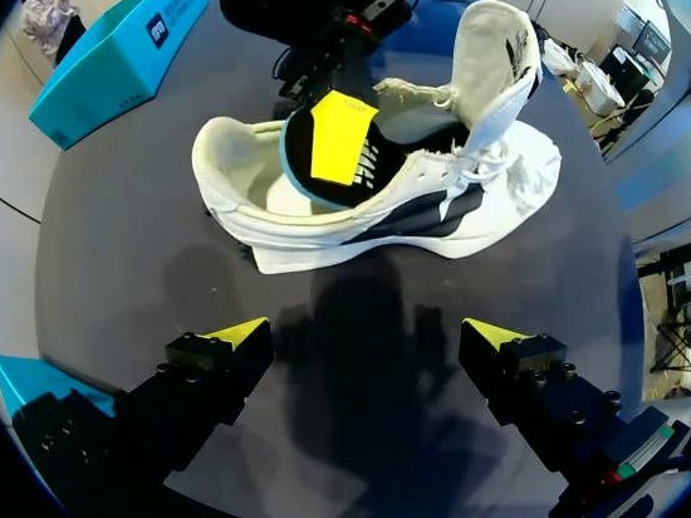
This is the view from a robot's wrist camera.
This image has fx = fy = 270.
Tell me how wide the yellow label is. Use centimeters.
The estimated width of the yellow label is 2.4 cm.
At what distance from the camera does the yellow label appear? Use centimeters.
The yellow label is at a depth of 11.3 cm.
